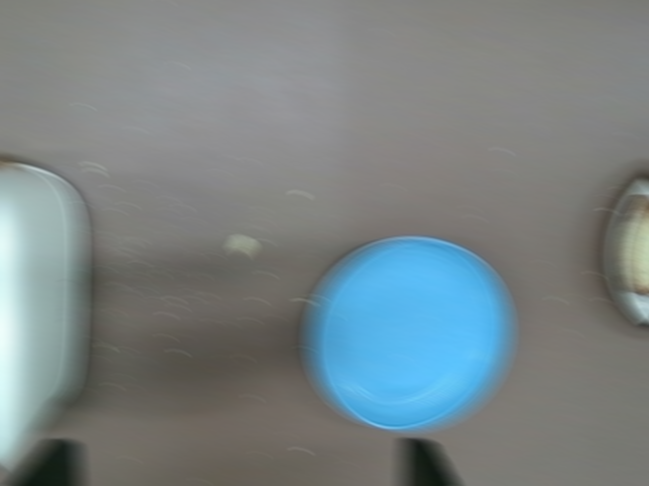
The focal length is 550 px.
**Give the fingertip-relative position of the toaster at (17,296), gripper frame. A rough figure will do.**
167 mm left, 8 mm up, 210 mm forward

